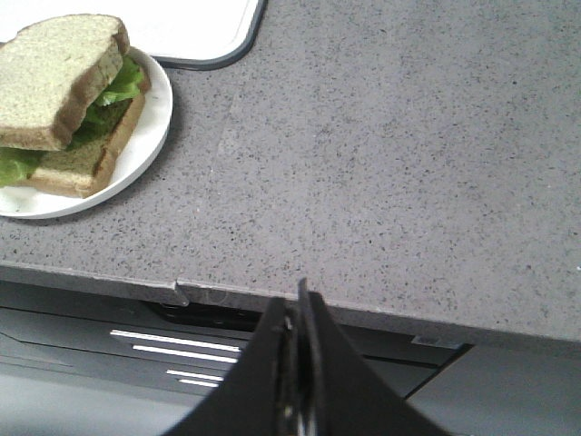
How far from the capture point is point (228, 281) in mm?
301

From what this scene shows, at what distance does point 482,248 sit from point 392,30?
23.0 centimetres

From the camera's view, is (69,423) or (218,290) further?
(69,423)

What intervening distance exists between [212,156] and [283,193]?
2.66 inches

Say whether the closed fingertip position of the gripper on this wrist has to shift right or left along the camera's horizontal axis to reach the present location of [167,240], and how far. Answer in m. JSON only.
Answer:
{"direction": "left", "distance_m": 0.088}

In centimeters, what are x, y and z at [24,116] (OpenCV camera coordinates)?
(-16.7, -5.7, 28.5)

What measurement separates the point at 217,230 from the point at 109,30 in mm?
173

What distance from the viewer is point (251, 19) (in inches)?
16.93

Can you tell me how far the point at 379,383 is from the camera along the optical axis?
2.91 inches

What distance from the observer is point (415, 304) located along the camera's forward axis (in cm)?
28.6

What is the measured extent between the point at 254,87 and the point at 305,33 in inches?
3.28

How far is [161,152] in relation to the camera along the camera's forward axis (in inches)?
14.19

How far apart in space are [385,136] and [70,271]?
25.3 centimetres

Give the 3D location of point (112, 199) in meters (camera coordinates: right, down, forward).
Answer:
(-0.132, -0.006, 0.338)

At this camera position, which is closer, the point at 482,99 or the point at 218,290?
the point at 218,290

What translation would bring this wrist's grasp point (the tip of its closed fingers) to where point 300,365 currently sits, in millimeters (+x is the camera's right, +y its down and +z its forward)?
(0, 2, -21)

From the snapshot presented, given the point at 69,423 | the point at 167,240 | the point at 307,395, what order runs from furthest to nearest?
1. the point at 69,423
2. the point at 167,240
3. the point at 307,395

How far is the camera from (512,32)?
0.41m

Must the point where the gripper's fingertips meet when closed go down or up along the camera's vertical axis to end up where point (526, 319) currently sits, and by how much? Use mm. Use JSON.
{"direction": "down", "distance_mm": 37}

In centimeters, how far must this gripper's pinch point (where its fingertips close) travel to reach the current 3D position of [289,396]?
3.3

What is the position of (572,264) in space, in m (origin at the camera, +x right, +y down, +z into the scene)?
(0.186, 0.037, 0.295)

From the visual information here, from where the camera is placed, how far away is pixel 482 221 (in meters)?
0.32

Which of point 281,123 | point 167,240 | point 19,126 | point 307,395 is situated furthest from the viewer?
point 281,123

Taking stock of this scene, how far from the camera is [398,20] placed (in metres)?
0.43

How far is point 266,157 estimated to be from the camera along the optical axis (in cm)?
35.3

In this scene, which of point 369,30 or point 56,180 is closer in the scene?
point 56,180

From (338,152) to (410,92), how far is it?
0.09m
